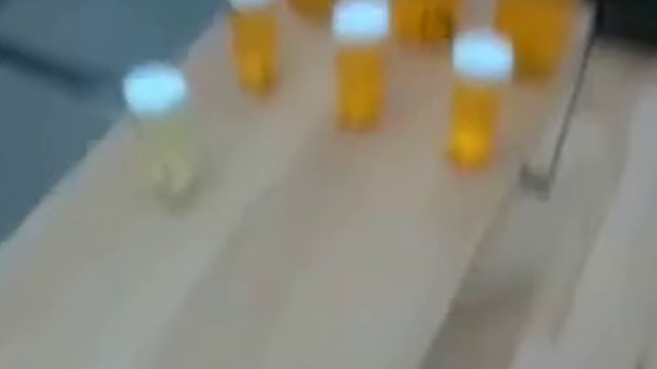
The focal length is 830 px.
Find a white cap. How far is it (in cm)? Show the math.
Pixel: (154, 85)
Edges: (123, 90), (187, 90)
Size in the image = 187 - 123 = 64 px
True size ≈ 2.7 cm
Depth = focal length * true size / size in the image = 830 * 2.7 / 64 = 35.0 cm
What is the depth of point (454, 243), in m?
0.379
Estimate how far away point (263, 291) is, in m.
0.361
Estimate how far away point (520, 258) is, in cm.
56.8
